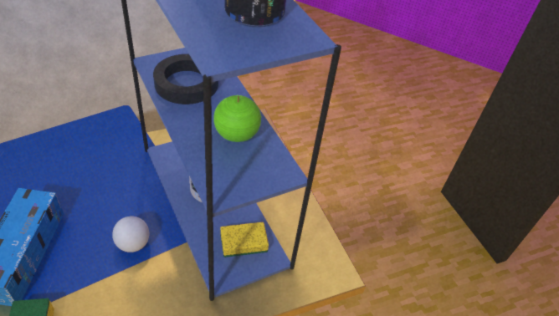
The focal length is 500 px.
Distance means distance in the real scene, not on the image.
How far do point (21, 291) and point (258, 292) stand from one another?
411mm

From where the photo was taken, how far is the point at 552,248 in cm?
215.3

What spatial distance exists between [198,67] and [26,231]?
0.531 m

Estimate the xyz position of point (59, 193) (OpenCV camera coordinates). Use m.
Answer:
(-0.453, 0.073, 1.008)

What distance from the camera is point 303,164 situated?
236.4 centimetres

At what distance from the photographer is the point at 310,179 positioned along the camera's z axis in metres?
0.748

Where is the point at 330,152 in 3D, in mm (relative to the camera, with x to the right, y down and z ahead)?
(246, -26, 2434)

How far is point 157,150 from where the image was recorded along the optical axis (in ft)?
3.620

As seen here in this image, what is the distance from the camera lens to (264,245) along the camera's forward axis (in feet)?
3.043

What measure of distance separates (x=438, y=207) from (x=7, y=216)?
6.014 feet

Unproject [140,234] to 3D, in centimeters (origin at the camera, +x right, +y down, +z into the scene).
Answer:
(-25.4, 14.0, 89.4)

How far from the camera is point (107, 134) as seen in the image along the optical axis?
1137mm

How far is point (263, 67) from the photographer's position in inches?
21.75

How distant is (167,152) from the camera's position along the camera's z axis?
1.103 m

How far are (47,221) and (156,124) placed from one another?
654 mm

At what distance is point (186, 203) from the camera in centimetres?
100.9
